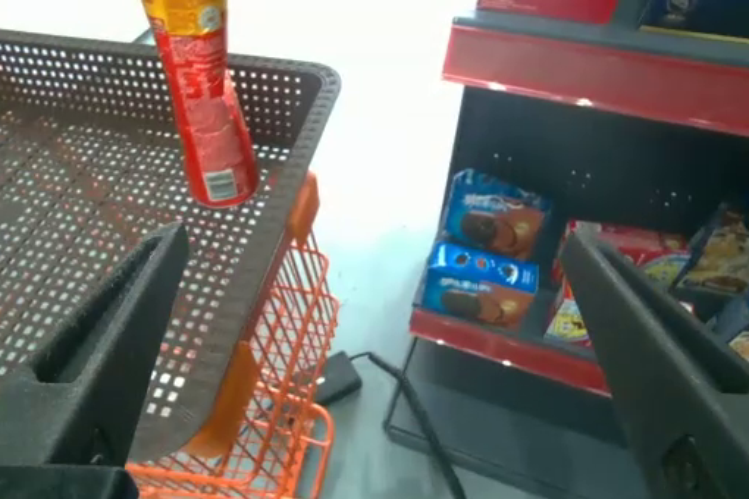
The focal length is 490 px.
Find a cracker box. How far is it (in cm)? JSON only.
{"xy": [480, 285], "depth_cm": 65.4}
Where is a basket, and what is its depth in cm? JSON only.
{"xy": [24, 154], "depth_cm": 48.6}
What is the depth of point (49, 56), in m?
0.48
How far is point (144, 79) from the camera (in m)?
0.47
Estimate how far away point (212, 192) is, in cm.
41.4
